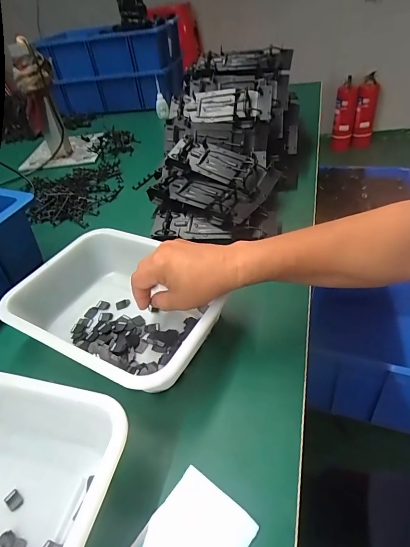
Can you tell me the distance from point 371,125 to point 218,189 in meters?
2.384

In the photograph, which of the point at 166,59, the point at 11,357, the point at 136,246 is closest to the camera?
the point at 11,357

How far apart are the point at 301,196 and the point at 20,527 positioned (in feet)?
1.940

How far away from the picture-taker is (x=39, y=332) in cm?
36.7

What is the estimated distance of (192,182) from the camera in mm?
595

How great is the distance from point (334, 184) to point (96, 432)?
4.834 ft

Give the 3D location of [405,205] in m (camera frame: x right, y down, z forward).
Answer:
(0.190, -0.064, 0.330)

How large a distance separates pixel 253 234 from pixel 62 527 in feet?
1.311

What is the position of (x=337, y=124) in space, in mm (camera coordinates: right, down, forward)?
(929, -1040, 2442)

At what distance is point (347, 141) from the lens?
252.7 cm

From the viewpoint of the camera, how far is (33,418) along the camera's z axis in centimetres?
34.8

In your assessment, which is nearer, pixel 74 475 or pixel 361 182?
pixel 74 475

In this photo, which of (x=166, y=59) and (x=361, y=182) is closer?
(x=166, y=59)

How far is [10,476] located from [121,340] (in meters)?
0.161

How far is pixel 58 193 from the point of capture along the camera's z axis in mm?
701

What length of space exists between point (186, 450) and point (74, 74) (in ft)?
3.875

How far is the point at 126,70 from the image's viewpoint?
1.069 metres

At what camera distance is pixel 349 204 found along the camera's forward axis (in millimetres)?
1364

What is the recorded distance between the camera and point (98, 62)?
1.073 m

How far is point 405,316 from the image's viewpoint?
823 mm

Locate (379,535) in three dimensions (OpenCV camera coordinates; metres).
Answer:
(0.190, 0.285, 0.379)

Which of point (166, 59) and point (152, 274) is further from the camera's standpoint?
point (166, 59)

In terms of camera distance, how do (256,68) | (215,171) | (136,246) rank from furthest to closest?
1. (256,68)
2. (215,171)
3. (136,246)
